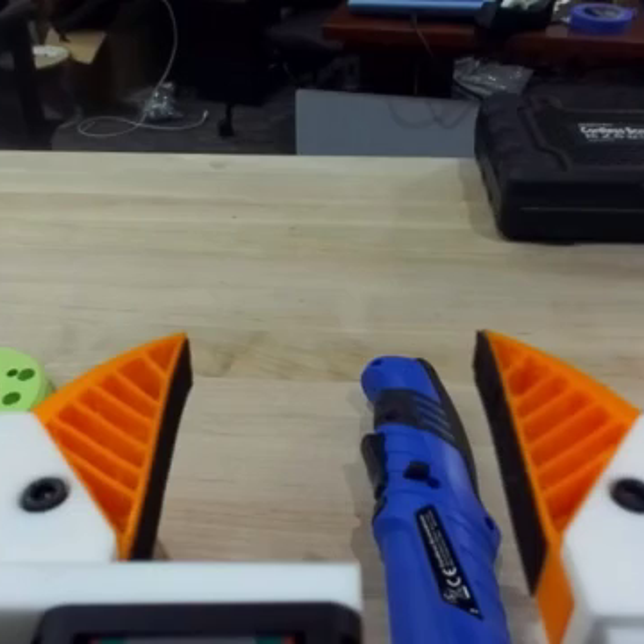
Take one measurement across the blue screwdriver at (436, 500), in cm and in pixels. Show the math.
Real span ≈ 4.8 cm
Endpoints: (375, 509), (479, 494)
Span in pixels = √((479 − 375)² + (509 − 494)²) = 105 px
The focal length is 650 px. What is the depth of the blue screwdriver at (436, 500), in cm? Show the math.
Distance from the camera = focal length × real span ÷ span in pixels = 650 × 4.8 ÷ 105 = 29.7 cm
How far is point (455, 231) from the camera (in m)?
0.536
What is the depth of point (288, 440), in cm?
36.6
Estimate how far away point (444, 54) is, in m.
1.340
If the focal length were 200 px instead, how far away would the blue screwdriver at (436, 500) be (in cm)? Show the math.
Distance from the camera = focal length × real span ÷ span in pixels = 200 × 4.8 ÷ 105 = 9.1 cm
